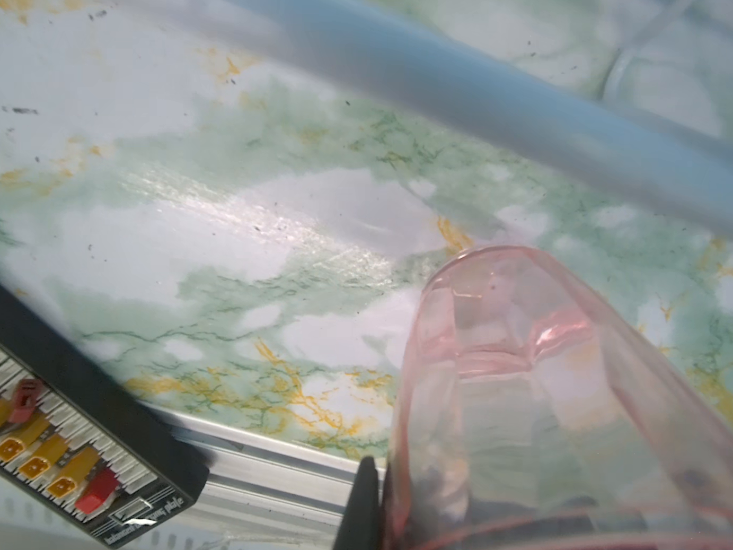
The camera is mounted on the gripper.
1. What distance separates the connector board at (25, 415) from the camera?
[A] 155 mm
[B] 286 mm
[A] 155 mm
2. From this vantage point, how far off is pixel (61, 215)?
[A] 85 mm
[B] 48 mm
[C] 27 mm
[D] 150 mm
[D] 150 mm
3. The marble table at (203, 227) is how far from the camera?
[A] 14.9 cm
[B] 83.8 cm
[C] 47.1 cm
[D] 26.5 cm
[A] 14.9 cm
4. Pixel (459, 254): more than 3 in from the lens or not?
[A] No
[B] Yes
[B] Yes
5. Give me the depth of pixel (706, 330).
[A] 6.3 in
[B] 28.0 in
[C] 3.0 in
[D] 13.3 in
[A] 6.3 in
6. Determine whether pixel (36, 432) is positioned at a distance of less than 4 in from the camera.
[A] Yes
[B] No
[B] No
